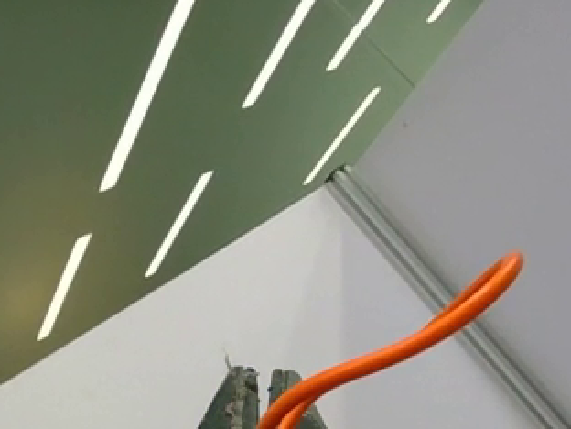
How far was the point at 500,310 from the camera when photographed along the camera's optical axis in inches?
41.44

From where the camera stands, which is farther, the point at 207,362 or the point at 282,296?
the point at 282,296

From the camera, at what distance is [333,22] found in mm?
1713

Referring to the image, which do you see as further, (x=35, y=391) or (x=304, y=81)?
(x=304, y=81)

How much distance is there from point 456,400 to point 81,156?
659 millimetres

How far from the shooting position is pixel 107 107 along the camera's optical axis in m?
1.29

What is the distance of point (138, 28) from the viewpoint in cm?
142.5

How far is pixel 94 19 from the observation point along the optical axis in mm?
1383

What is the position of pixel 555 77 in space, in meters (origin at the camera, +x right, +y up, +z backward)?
(0.297, 0.149, -0.894)

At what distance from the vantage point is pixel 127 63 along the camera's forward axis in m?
1.37

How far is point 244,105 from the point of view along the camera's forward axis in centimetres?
144.8

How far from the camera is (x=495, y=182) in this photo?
0.99 m

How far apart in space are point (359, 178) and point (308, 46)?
575 mm

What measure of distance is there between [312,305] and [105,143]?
0.46 m

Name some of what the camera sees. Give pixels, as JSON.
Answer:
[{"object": "cable", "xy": [401, 352]}]

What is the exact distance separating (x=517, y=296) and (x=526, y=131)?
0.22 meters

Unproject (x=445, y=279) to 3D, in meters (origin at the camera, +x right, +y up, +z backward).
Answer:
(0.220, -0.091, -1.093)
